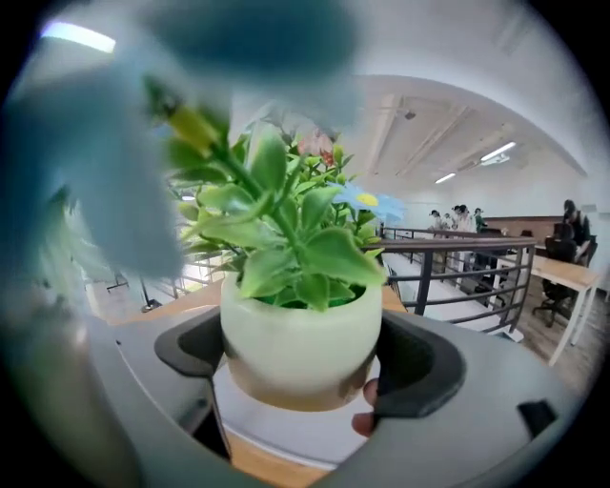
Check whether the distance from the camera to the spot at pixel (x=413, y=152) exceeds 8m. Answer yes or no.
no
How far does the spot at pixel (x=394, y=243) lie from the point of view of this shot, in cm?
83.0cm or so.
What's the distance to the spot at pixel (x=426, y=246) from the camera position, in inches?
The depth is 29.5in.
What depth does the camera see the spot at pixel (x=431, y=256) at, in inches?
Its depth is about 29.7in.
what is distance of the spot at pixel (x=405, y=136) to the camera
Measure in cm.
Roughly 321.6cm.
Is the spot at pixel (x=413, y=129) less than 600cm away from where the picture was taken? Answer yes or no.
yes
